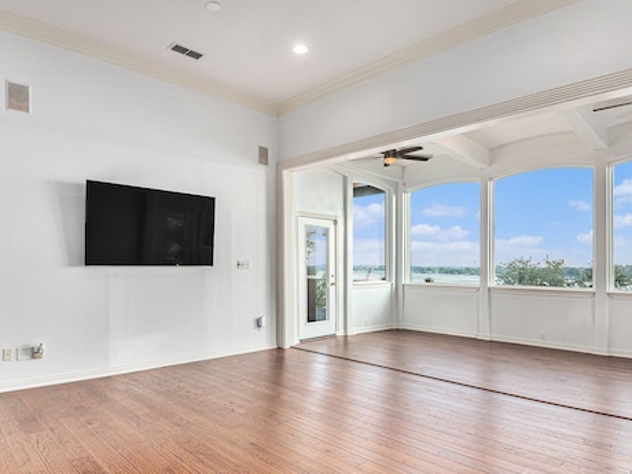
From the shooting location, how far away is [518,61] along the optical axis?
4.05 m

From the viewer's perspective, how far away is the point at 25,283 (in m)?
4.22

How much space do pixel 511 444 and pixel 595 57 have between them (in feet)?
10.2

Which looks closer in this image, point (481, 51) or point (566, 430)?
point (566, 430)

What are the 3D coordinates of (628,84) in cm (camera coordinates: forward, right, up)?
(346, 241, 117)

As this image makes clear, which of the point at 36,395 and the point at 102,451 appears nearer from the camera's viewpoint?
the point at 102,451

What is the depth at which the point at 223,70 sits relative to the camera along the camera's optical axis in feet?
17.7

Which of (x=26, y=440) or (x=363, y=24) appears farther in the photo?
(x=363, y=24)

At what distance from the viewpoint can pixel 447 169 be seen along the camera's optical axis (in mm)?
8216

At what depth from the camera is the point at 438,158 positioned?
8.29m

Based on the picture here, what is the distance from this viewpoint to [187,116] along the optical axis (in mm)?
5585

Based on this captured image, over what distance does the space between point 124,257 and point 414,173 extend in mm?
5814

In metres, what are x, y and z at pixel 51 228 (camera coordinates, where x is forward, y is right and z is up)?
(4.43, -2.77, 0.08)

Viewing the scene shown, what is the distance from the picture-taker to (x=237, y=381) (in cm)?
458

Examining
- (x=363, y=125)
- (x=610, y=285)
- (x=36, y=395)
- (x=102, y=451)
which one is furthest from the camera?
(x=610, y=285)

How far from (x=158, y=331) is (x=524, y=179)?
20.3 ft

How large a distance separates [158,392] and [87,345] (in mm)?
1108

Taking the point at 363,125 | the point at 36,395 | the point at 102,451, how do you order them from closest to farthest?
1. the point at 102,451
2. the point at 36,395
3. the point at 363,125

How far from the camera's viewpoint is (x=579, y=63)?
370 centimetres

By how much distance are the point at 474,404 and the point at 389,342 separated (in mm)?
3162

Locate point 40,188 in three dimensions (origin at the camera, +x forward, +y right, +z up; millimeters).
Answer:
(4383, -2842, 489)

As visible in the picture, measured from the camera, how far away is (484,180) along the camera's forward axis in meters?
7.68

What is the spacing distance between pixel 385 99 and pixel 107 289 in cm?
386
